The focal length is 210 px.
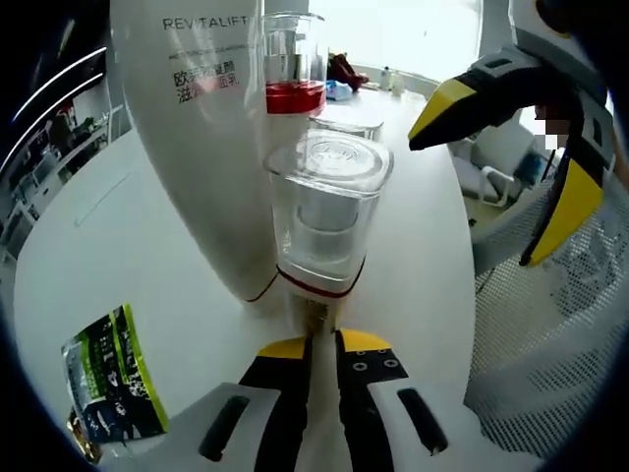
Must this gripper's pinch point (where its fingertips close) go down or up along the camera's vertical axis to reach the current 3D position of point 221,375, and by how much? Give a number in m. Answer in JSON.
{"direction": "down", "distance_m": 0.043}

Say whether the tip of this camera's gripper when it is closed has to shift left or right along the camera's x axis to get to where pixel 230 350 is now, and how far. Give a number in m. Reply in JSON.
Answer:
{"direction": "left", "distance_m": 0.058}

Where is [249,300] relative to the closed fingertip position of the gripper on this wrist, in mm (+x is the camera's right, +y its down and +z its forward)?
(-38, -13, -12)

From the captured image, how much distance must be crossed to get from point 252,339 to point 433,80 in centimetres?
242.4

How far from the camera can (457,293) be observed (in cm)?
15.3

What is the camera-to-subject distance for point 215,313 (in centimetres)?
13.5

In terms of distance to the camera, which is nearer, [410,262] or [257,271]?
[257,271]

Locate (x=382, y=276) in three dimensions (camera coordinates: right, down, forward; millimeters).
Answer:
(53, 34, 165)

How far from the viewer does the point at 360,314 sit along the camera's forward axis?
14.3cm

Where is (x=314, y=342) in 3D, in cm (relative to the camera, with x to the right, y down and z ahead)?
(-0.3, 7.2, 12.7)

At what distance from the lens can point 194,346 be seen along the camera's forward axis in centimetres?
11.5

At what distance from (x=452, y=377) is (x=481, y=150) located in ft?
5.324

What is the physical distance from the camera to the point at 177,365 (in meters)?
0.103

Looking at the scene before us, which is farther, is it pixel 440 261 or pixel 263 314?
pixel 440 261

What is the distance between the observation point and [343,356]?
7.4cm

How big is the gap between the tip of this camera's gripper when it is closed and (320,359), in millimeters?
31

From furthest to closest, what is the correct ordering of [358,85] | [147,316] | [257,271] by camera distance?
[358,85] → [147,316] → [257,271]

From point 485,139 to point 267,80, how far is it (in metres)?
1.672

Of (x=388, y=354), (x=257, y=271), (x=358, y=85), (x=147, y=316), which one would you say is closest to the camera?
(x=388, y=354)

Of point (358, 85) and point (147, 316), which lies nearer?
point (147, 316)

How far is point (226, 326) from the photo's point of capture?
129 millimetres

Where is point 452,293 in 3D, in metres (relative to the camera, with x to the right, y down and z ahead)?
(0.120, 0.052, 0.153)

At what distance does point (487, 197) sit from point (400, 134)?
94.2 cm

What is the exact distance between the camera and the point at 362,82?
2.372 ft

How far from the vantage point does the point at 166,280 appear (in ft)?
0.482

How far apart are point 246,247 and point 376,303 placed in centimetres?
11.0

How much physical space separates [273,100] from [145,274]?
0.191 meters
